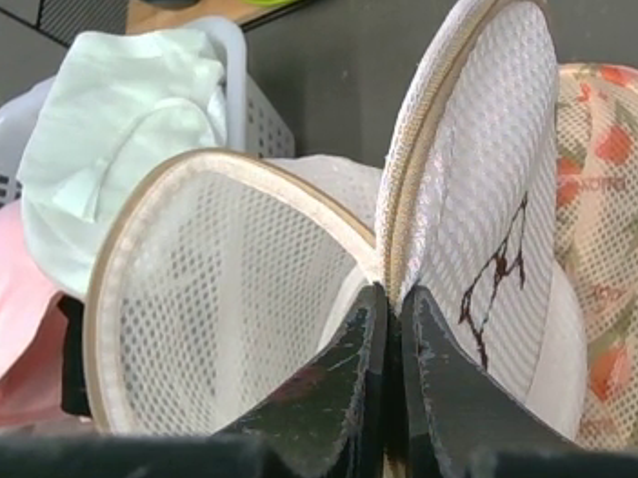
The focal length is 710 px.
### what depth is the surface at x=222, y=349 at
342 mm or so.

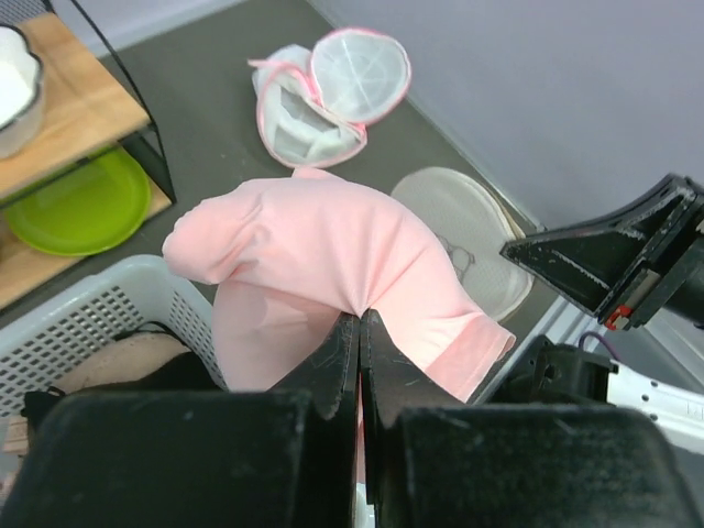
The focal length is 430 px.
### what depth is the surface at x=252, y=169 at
605 mm or so.

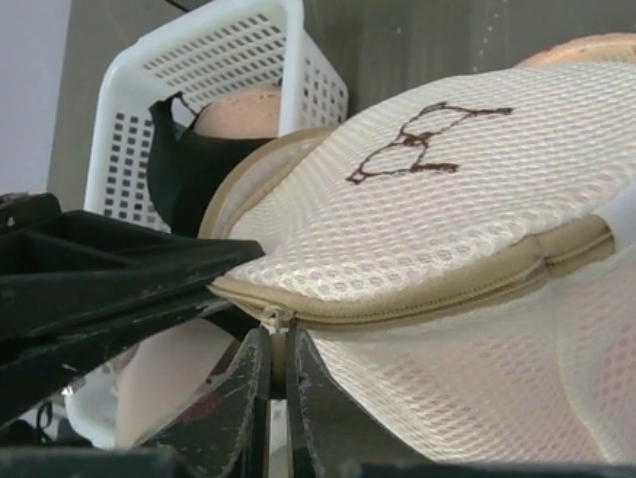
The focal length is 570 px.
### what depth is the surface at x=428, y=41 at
431 mm or so.

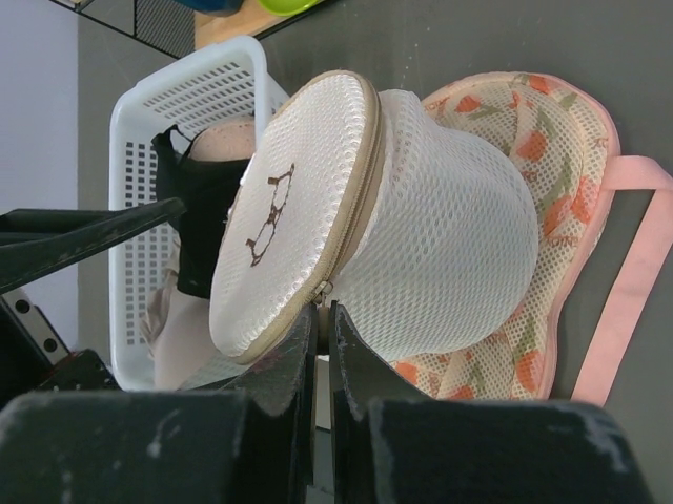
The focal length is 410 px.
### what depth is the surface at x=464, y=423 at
33 mm or so.

